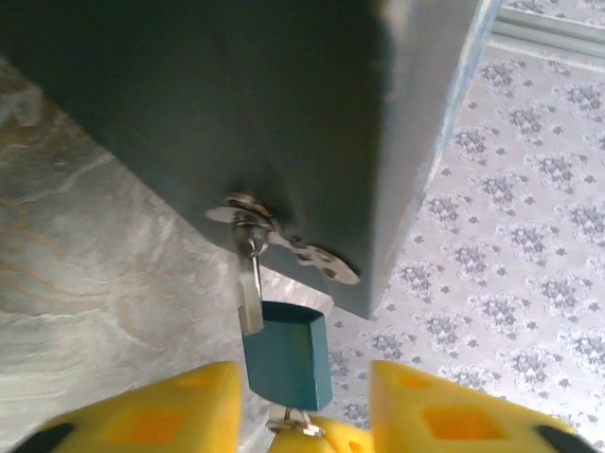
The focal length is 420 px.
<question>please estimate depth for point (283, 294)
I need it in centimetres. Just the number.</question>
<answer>33.5</answer>
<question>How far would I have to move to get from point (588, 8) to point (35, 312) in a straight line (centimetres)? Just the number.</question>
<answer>72.0</answer>
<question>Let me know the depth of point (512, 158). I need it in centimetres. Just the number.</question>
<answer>63.6</answer>
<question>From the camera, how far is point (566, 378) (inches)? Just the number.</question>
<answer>22.3</answer>
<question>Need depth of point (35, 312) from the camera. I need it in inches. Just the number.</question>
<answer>4.2</answer>
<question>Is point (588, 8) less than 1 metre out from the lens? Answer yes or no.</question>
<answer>yes</answer>
